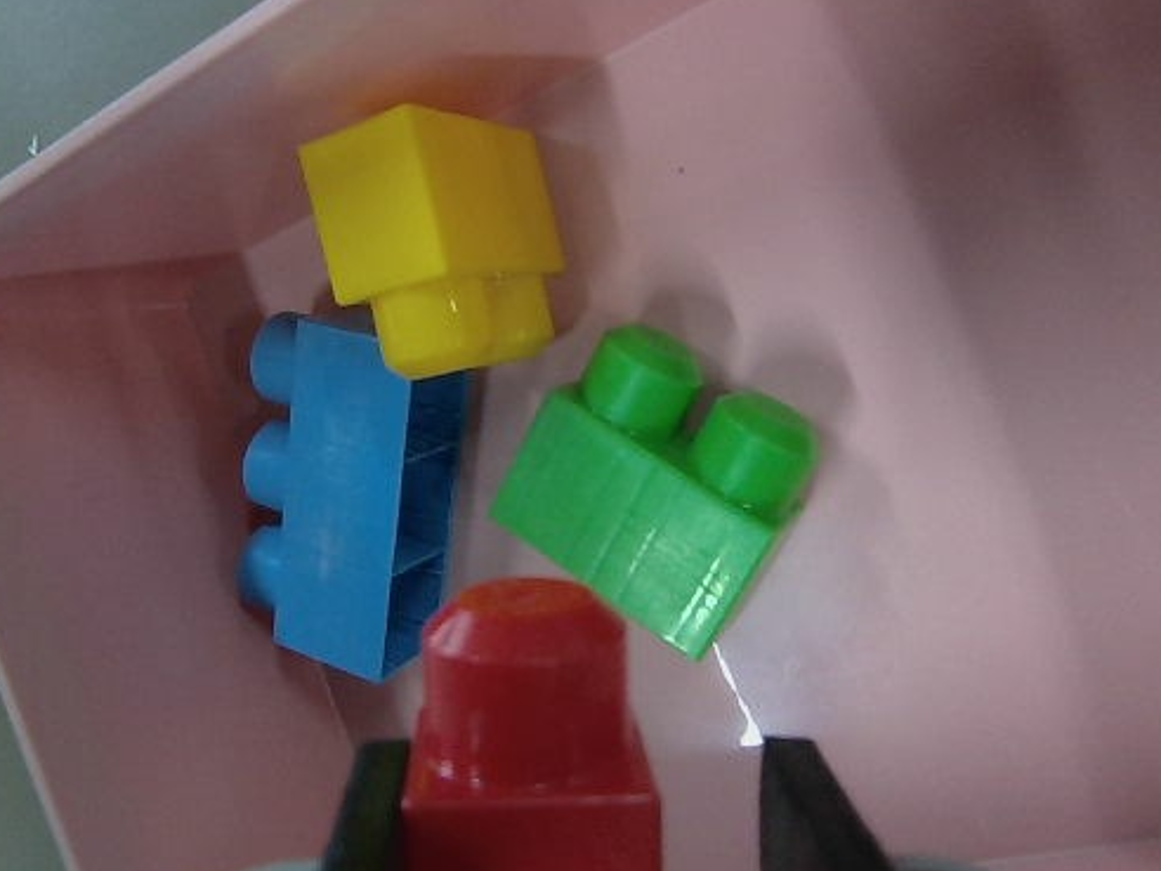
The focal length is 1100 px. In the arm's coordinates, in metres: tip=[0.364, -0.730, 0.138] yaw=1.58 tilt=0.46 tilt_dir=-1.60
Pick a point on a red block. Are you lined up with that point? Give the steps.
Red block: at (532, 803)
Going straight down, the gripper lands at: (583, 798)
Error right in the picture ≈ 0.005 m, after correcting for the viewing angle (in raw pixels, the point is left of the landing spot)
Error up in the picture ≈ 0.012 m
Picture right, in the arm's axes = (cos(yaw), sin(yaw)) = (cos(1.58), sin(1.58)) = (-0.009, 1.000)
Picture up, in the arm's axes = (-sin(yaw), cos(yaw)) = (-1.000, -0.009)
Move = error right × picture right + error up × picture up = 0.005 × (-0.009, 1.000) + 0.012 × (-1.000, -0.009) = (-0.012, 0.005) m
Goal = tip + move = (0.364, -0.730) + (-0.012, 0.005) = (0.352, -0.725) m
Distance to move = √((-0.012)² + 0.005²) = 0.013 m
Lined up (within 0.02 m)? 0.013 < 0.02, so yes
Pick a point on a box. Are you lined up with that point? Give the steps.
Box: at (888, 109)
Going straight down, the gripper lands at: (583, 798)
Error right in the picture ≈ 0.024 m
Error up in the picture ≈ 0.115 m
Picture right, in the arm's axes = (cos(yaw), sin(yaw)) = (cos(1.58), sin(1.58)) = (-0.009, 1.000)
Picture up, in the arm's axes = (-sin(yaw), cos(yaw)) = (-1.000, -0.009)
Move = error right × picture right + error up × picture up = 0.024 × (-0.009, 1.000) + 0.115 × (-1.000, -0.009) = (-0.115, 0.023) m
Goal = tip + move = (0.364, -0.730) + (-0.115, 0.023) = (0.249, -0.707) m
Distance to move = √((-0.115)² + 0.023²) = 0.117 m
Lined up (within 0.02 m)? 0.117 ≥ 0.02, so no
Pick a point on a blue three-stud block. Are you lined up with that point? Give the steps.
Blue three-stud block: at (359, 468)
Going straight down, the gripper lands at: (583, 798)
Error right in the picture ≈ -0.105 m
Error up in the picture ≈ 0.029 m
Picture right, in the arm's axes = (cos(yaw), sin(yaw)) = (cos(1.58), sin(1.58)) = (-0.009, 1.000)
Picture up, in the arm's axes = (-sin(yaw), cos(yaw)) = (-1.000, -0.009)
Move = error right × picture right + error up × picture up = -0.105 × (-0.009, 1.000) + 0.029 × (-1.000, -0.009) = (-0.028, -0.105) m
Goal = tip + move = (0.364, -0.730) + (-0.028, -0.105) = (0.336, -0.835) m
Distance to move = √((-0.028)² + (-0.105)²) = 0.109 m
Lined up (within 0.02 m)? 0.109 ≥ 0.02, so no
